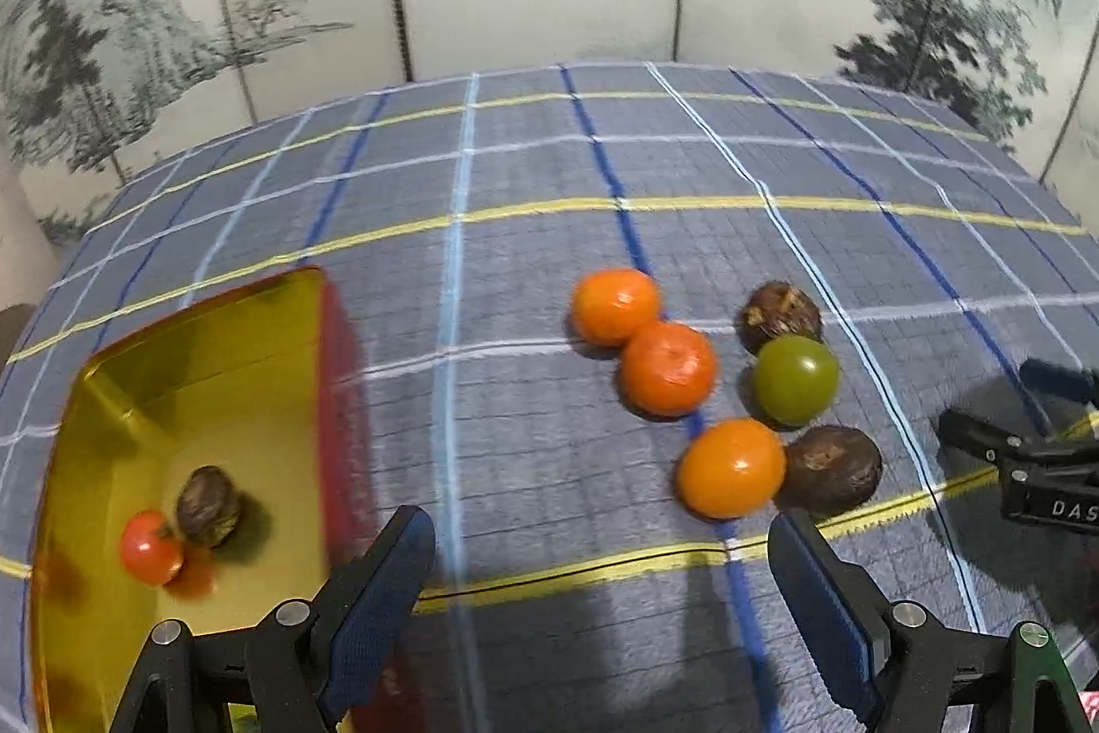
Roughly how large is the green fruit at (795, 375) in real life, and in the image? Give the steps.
Actual size ~ 3.6 cm
Edge pixels: (781, 424), (807, 338)
Apparent size = sqrt((807 - 781)**2 + (424 - 338)**2) = 90 px
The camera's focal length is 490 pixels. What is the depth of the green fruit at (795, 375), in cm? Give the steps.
Distance = focal length * actual size / apparent size = 490 * 3.6 / 90 = 19.6 cm
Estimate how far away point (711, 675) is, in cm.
13.5
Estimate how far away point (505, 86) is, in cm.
45.0
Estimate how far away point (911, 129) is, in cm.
45.4
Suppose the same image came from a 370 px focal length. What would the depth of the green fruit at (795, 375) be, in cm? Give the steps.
Distance = focal length * actual size / apparent size = 370 * 3.6 / 90 = 14.8 cm
